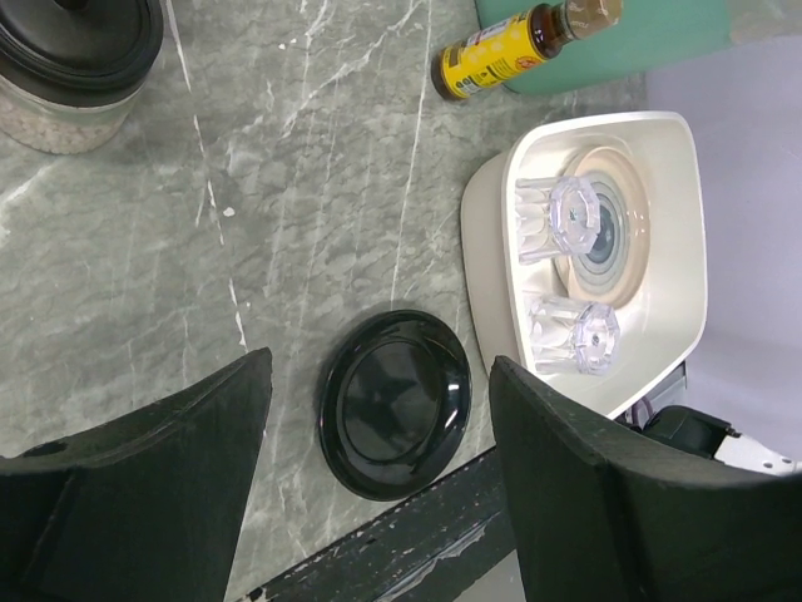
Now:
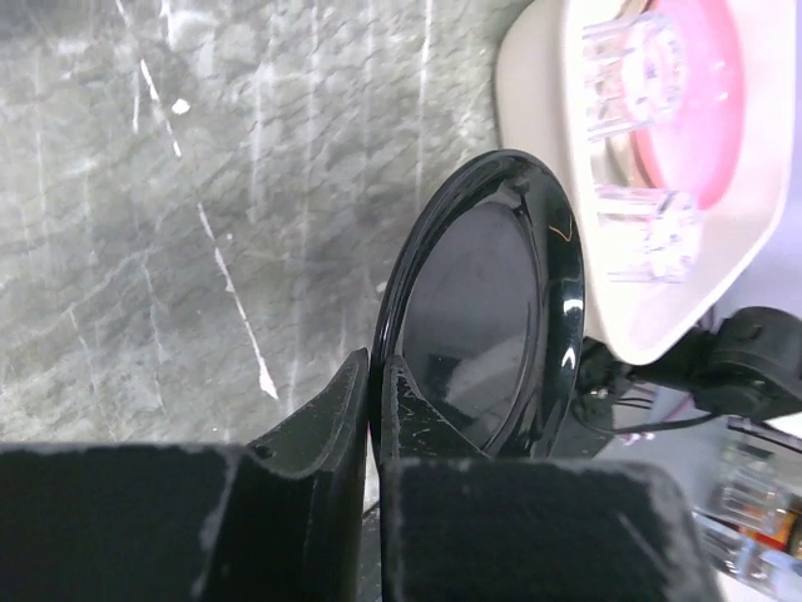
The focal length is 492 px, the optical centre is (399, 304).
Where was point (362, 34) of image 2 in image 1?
[362, 172]
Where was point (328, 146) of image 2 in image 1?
[329, 247]
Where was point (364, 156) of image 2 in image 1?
[354, 256]
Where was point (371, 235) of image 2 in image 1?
[354, 315]
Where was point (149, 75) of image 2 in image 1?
[212, 190]
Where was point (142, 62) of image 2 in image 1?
[208, 181]
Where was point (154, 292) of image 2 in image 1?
[188, 338]
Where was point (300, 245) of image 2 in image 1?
[299, 316]
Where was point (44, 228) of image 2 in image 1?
[124, 284]
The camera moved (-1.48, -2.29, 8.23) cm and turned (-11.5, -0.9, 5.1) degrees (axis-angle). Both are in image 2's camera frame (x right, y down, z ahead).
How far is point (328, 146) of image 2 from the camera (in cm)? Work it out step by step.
In image 1: (329, 247)
Lens distortion: small
Without the rotation = (329, 247) rotated by (11.5, 0.9, -5.1) degrees = (324, 150)
Shift in x = 324 - 328 = -4 px, too small to triangulate
Depth by eye ≈ 26.4 cm
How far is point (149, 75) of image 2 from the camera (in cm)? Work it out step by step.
In image 1: (212, 190)
Lens distortion: small
Without the rotation = (212, 190) rotated by (11.5, 0.9, -5.1) degrees = (194, 99)
Shift in x = 194 - 149 = 45 px
Pixels from centre = 194 - 399 = -205 px
Depth = (focal length · move right - pixels from centre · move ahead) / shift = (492 · (-1.48) - (-205) · 8.23) / 45 = (-728.16 - (-1687.15)) / 45 = 958.99 / 45 = 21.3 cm
